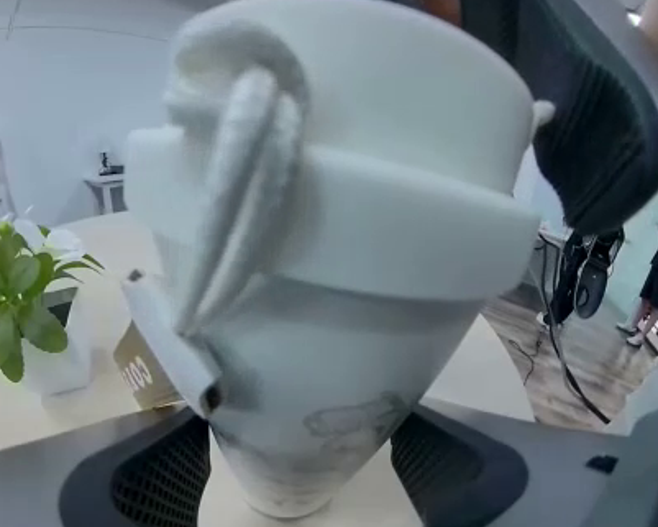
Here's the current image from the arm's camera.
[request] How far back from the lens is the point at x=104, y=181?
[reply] 1.4 meters.
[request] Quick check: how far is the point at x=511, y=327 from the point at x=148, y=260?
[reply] 2.6 meters.
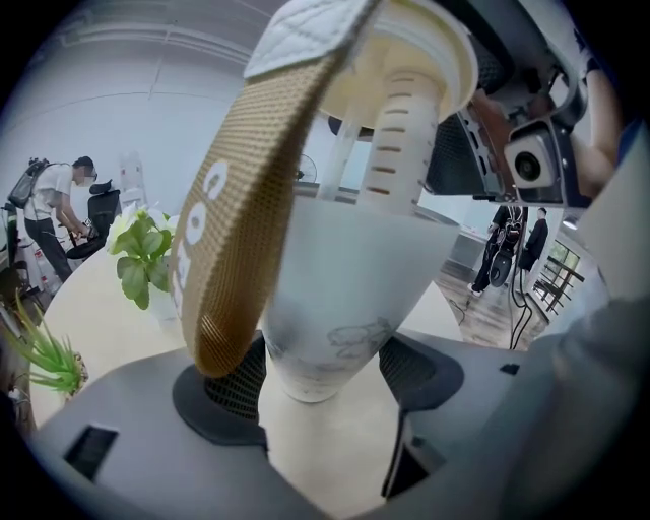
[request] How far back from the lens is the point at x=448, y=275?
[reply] 2.2 meters.
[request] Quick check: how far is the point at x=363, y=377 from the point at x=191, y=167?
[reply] 2.7 meters.
